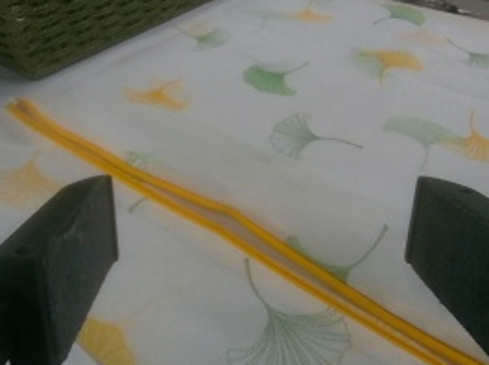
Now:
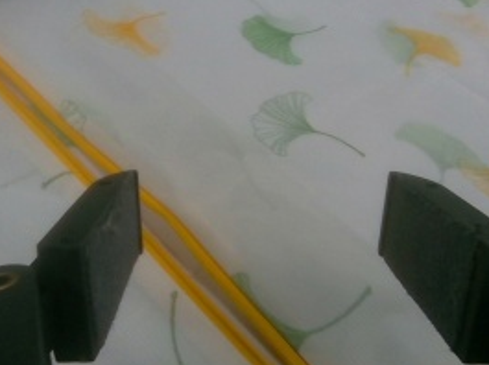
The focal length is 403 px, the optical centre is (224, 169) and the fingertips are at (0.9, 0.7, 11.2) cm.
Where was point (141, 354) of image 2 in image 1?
[234, 303]
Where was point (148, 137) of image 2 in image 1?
[195, 163]
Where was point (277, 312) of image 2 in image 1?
[322, 258]
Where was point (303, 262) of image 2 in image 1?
[333, 222]
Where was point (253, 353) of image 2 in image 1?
[313, 288]
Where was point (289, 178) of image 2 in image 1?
[308, 172]
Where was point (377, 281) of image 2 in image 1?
[391, 220]
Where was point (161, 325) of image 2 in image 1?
[242, 283]
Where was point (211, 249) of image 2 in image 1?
[263, 227]
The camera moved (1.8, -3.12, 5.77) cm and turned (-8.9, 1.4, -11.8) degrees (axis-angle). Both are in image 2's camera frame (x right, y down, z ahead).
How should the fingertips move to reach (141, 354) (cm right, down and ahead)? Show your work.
Match in image 1: (234, 303)
Lens distortion: small
Without the rotation = (234, 303) rotated by (8.9, -1.4, 11.8) degrees = (204, 235)
Shift in y = 235 - 354 = -119 px
Pixels from centre = 235 - 169 = 66 px
Depth = (focal length · move down - pixels from centre · move ahead) / shift = (403 · (-3.12) - 66 · 5.77) / (-119) = (-1257.36 - 380.82) / (-119) = -1638.18 / (-119) = 13.8 cm
Right of the camera = (x - centre x) · depth / focal length = (141 - 224) · 13.8 / 403 = -2.8 cm
Down from the camera = (y - centre y) · depth / focal length = (354 - 169) · 13.8 / 403 = 6.3 cm
Offset = (right, down, depth) - fingertips = (-2.8, 6.3, 13.8) - (0.9, 0.7, 11.2) = (-3.7, 5.6, 2.6) cm
Between the fingers? no
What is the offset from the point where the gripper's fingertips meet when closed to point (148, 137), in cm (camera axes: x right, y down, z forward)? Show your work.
Match in image 1: (195, 163)
Lens distortion: small
Without the rotation = (195, 163) rotated by (8.9, -1.4, 11.8) degrees = (193, 93)
Shift in x = 193 - 148 = 45 px
Pixels from centre = 193 - 224 = -31 px
Depth = (focal length · move right - pixels from centre · move ahead) / shift = (403 · 1.8 - (-31) · 5.77) / 45 = (725.4 - (-178.87)) / 45 = 904.27 / 45 = 20.1 cm
Right of the camera = (x - centre x) · depth / focal length = (148 - 224) · 20.1 / 403 = -3.8 cm
Down from the camera = (y - centre y) · depth / focal length = (137 - 169) · 20.1 / 403 = -1.6 cm
Offset = (right, down, depth) - fingertips = (-3.8, -1.6, 20.1) - (0.9, 0.7, 11.2) = (-4.7, -2.3, 8.9) cm
Between the fingers? no
